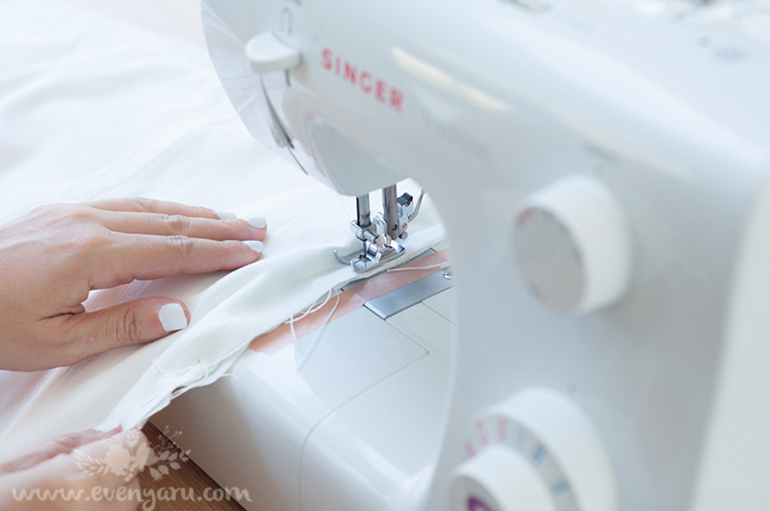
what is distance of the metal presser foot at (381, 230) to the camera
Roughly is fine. It's about 44 cm away.
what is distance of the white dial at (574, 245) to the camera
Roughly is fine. It's about 27 cm away.
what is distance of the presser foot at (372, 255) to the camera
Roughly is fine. It's about 44 cm away.
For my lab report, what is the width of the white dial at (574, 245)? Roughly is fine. Around 3 cm across.
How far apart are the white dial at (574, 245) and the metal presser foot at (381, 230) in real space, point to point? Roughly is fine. Straight line: 18 cm.
